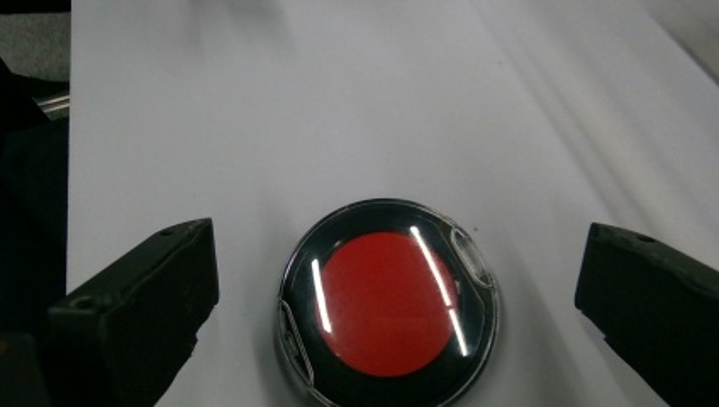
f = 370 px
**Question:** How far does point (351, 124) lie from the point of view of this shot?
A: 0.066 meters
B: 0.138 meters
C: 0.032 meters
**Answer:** B

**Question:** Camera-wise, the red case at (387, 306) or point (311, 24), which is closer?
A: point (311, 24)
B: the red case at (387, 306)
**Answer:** B

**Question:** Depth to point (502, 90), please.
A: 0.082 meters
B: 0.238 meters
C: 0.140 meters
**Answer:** C

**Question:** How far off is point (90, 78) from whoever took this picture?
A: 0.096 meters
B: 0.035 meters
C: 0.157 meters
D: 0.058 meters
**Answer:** C

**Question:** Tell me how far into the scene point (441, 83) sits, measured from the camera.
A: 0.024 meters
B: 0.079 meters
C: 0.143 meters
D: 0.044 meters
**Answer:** C

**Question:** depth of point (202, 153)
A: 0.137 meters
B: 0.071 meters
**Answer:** A

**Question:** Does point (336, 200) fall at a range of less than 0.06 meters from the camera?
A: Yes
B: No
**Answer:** B

